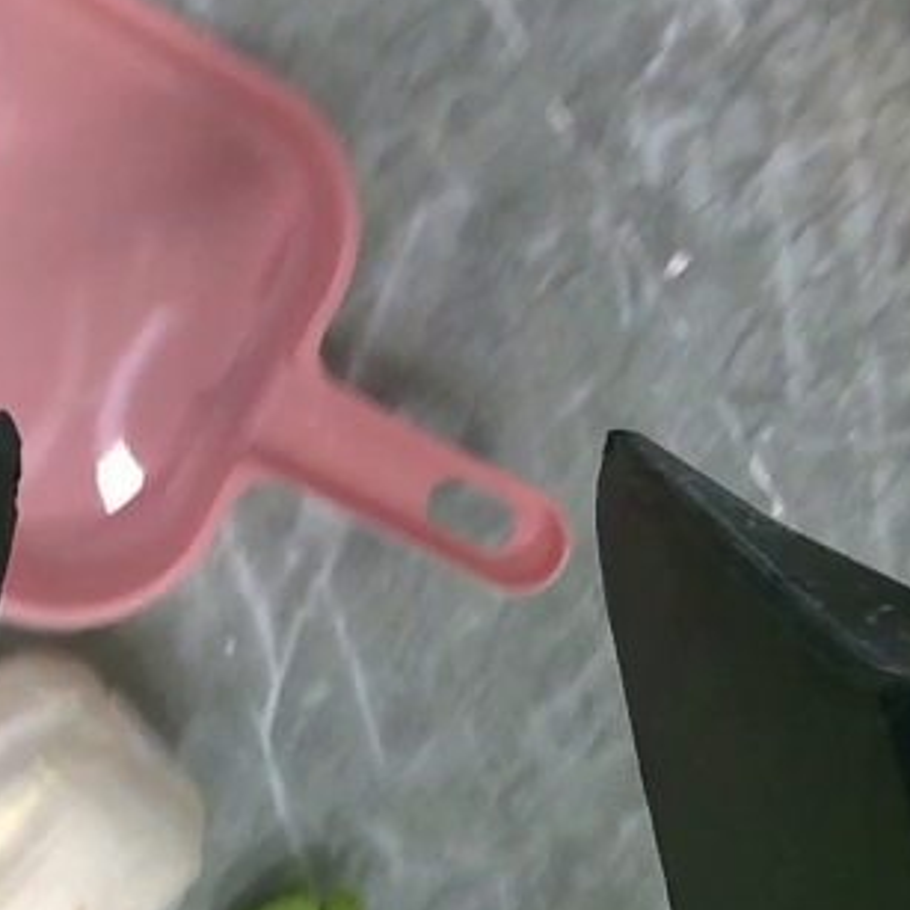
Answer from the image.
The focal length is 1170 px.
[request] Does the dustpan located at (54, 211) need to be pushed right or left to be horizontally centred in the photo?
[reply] right
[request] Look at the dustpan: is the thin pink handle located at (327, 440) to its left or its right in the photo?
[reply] right
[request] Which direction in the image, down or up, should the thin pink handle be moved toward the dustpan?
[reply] up
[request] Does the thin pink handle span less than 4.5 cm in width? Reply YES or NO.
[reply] YES
